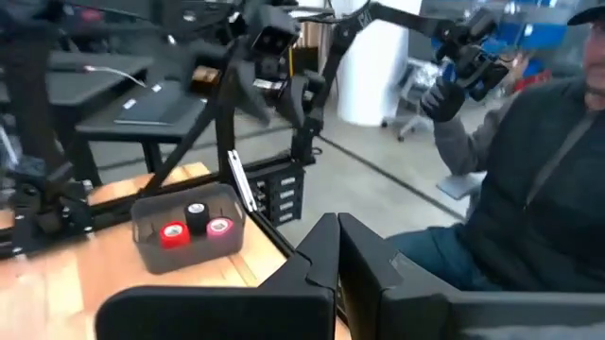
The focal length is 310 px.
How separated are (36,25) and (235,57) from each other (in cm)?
28.8

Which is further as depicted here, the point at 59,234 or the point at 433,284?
the point at 59,234

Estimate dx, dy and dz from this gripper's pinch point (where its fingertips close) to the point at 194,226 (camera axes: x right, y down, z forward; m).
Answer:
(-0.228, 0.085, 0.490)

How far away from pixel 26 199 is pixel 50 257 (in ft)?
0.420

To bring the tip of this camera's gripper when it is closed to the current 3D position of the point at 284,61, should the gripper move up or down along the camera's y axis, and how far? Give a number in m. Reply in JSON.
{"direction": "up", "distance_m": 0.183}

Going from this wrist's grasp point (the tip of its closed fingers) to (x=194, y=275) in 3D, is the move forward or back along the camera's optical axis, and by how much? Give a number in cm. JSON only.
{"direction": "forward", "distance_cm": 45.7}

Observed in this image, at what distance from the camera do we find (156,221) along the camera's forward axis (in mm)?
675

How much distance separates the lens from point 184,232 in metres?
0.579

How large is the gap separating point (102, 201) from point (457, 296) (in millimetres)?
818

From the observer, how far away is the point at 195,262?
23.34 inches

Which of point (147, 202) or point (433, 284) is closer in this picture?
point (433, 284)

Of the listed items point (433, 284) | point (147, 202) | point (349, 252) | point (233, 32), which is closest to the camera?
point (433, 284)

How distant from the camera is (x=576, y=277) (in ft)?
2.021

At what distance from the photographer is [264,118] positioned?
428mm

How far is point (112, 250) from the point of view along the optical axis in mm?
612

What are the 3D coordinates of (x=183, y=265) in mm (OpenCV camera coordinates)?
(-233, 178, 586)

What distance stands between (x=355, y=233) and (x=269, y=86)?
0.400 meters

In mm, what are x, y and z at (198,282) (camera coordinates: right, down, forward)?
(-194, 199, 552)

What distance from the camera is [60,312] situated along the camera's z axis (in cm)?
49.6

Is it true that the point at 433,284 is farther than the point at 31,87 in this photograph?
No

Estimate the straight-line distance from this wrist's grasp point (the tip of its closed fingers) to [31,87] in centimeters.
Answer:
58.7

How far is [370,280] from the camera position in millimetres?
67

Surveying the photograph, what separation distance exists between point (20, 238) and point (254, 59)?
577 mm

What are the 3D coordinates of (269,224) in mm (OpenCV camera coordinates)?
(-80, 115, 692)

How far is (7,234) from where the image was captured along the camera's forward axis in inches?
23.69

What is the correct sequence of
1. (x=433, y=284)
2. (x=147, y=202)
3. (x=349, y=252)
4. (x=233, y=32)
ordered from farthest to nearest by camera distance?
(x=147, y=202) → (x=233, y=32) → (x=349, y=252) → (x=433, y=284)

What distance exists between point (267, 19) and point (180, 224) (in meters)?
0.404
